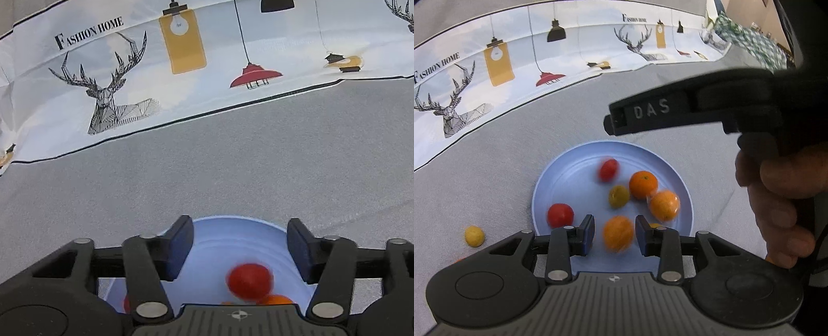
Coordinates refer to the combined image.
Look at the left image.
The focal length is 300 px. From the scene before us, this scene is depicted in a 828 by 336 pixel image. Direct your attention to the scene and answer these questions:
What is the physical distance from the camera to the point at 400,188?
0.840ft

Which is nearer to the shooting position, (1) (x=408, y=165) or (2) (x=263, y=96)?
(1) (x=408, y=165)

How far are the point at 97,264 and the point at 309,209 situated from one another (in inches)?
8.99

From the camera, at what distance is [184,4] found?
43.0 cm

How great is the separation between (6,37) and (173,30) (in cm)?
32.3

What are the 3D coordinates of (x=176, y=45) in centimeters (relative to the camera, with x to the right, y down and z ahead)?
(-5.4, -20.2, 46.8)

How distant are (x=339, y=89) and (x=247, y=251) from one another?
25.9 centimetres

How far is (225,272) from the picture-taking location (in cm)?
24.7

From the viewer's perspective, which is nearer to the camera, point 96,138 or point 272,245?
point 272,245

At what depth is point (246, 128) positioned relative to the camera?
1.197 ft

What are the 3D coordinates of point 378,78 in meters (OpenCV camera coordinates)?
(0.246, -0.129, 0.366)

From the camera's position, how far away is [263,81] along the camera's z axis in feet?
1.382

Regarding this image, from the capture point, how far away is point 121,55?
47.6 centimetres

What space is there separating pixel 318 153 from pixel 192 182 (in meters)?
0.143

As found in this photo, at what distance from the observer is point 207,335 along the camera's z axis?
52mm

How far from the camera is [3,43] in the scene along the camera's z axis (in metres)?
0.426

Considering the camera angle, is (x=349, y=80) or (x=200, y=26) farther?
(x=200, y=26)

